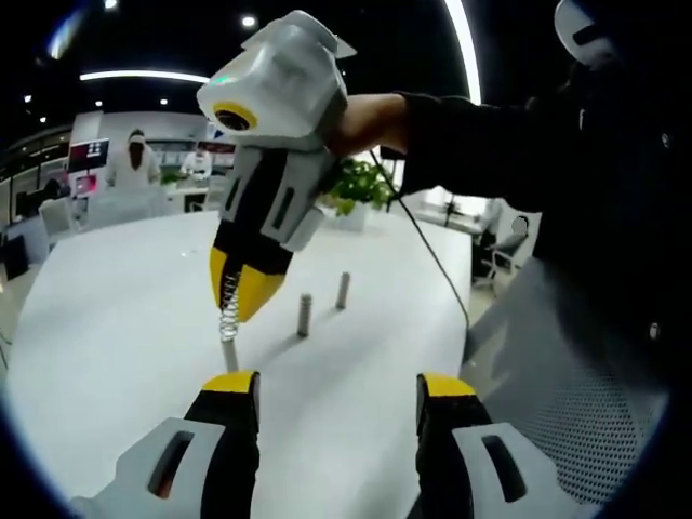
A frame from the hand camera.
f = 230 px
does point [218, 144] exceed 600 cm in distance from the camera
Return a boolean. false
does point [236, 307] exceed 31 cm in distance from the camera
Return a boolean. false
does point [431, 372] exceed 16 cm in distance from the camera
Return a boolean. true
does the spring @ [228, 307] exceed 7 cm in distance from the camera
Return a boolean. true
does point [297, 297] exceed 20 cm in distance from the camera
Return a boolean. true
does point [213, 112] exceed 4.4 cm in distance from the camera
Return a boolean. true
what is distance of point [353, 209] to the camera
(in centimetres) 90.7 cm
